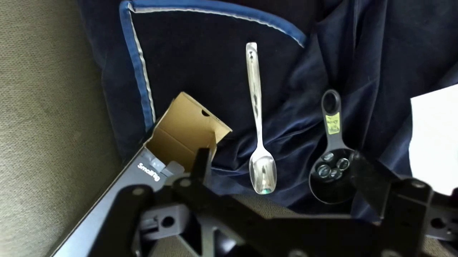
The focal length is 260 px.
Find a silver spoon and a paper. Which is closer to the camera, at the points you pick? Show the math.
Silver spoon: pixel (258, 117), depth ≈ 35.4 cm
Paper: pixel (433, 139), depth ≈ 31.1 cm
Comparison: 31.1 < 35.4
Closer: paper
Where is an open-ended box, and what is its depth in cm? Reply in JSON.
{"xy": [182, 132], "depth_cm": 37.0}
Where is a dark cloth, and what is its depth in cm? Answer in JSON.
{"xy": [207, 67], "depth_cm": 35.4}
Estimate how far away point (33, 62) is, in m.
0.389
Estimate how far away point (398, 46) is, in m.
0.311
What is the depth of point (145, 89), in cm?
37.2
